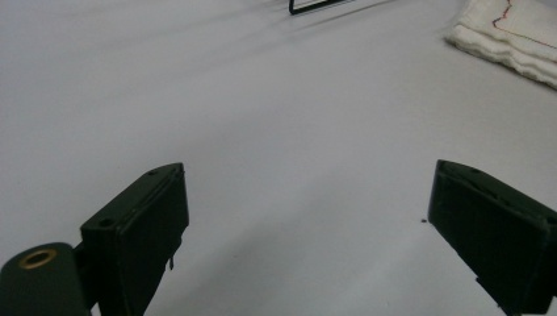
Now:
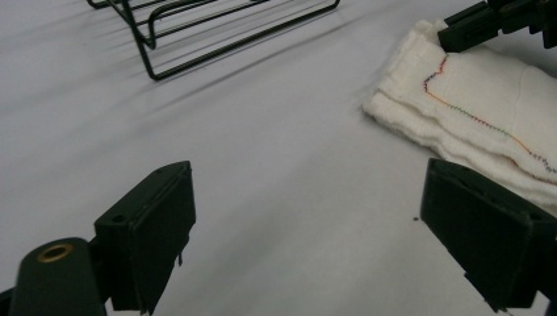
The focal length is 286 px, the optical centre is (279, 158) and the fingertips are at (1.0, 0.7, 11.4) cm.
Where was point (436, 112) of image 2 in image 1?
[507, 36]
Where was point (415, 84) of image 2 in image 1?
[486, 22]
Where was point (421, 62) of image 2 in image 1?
[488, 10]
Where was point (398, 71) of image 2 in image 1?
[472, 13]
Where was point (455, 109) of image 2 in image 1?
[520, 37]
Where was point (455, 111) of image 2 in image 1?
[521, 37]
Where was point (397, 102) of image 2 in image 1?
[475, 31]
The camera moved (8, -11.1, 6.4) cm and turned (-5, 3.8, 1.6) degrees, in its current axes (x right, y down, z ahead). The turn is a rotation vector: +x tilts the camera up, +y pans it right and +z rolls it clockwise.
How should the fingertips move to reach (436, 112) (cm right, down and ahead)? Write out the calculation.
Match in image 1: (507, 36)
Lens distortion: small
With the camera's turn undone = (507, 36) rotated by (5, -3.8, -1.6) degrees = (482, 6)
Parallax in y = 6 - 112 = -106 px
Pixels from centre = 6 - 158 = -152 px
Depth = (focal length * move down - pixels from centre * move ahead) / parallax = (286 * (-11.1) - (-152) * 6.4) / (-106) = (-3174.6 - (-972.8)) / (-106) = -2201.8 / (-106) = 20.8 cm
Right of the camera ≈ 11.6 cm
Down from the camera ≈ -3.3 cm
From the fingertips = (right, down, depth) - fingertips = (11.6, -3.3, 20.8) - (1.0, 0.7, 11.4) = (10.6, -4.0, 9.4) cm
If I closed now, would that point be between the fingertips? no
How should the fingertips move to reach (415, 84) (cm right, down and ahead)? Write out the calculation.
Match in image 1: (486, 22)
Lens distortion: small
With the camera's turn undone = (486, 22) rotated by (5, -3.8, -1.6) degrees = (463, -9)
Parallax in y = -9 - 84 = -93 px
Pixels from centre = -9 - 158 = -167 px
Depth = (focal length * move down - pixels from centre * move ahead) / parallax = (286 * (-11.1) - (-167) * 6.4) / (-93) = (-3174.6 - (-1068.8)) / (-93) = -2105.8 / (-93) = 22.6 cm
Right of the camera ≈ 10.9 cm
Down from the camera ≈ -5.8 cm
From the fingertips = (right, down, depth) - fingertips = (10.9, -5.8, 22.6) - (1.0, 0.7, 11.4) = (9.9, -6.5, 11.2) cm
If I closed now, would that point be between the fingertips? no
